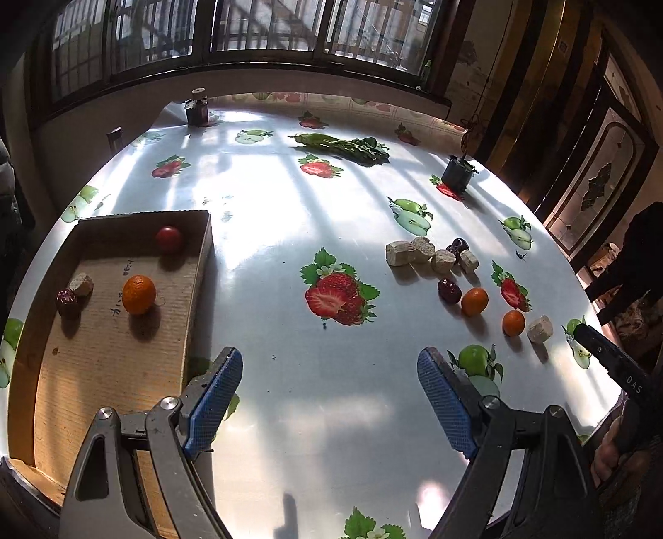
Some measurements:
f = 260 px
I want to know how far point column 131, row 342 is from the small red fruit seen at column 169, row 239. Give it in cm. A rough figure will do.
Answer: About 11 centimetres.
At which pixel can you see the table, and how far away, in cm?
Answer: column 290, row 216, 31 centimetres
How far is point column 251, row 438 from me, looking through this camera? Give it in cm. A rough figure will do.
Answer: About 15 centimetres.
Depth check: which is nearer the camera, the mandarin seen at column 139, row 294 or point column 476, row 341?
Answer: The mandarin seen at column 139, row 294.
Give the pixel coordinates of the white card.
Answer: Can't see any white card.
In this picture, how far from the camera is point column 504, row 332? Give it in cm. A rough figure will do.
Answer: About 25 centimetres.
